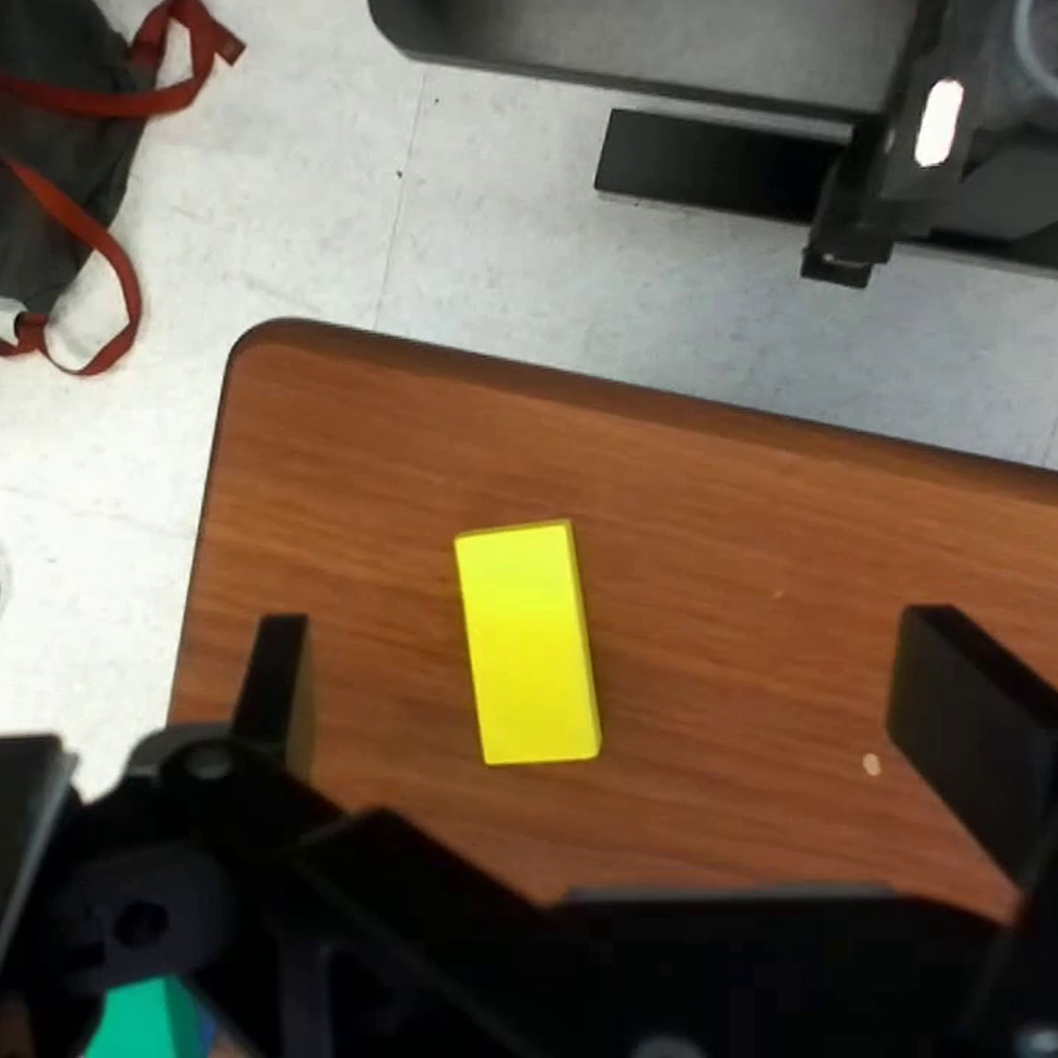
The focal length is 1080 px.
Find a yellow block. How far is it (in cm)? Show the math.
Location: (525, 622)
Edge pixels: (512, 528), (543, 762)
Apparent size = √((543 − 512)² + (762 − 528)²) = 236 px
True size ≈ 5.9 cm
Depth = focal length × true size / apparent size = 1080 × 5.9 / 236 = 27.0 cm
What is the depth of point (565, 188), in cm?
100.4
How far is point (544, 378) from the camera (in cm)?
28.4
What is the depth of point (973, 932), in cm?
9.1
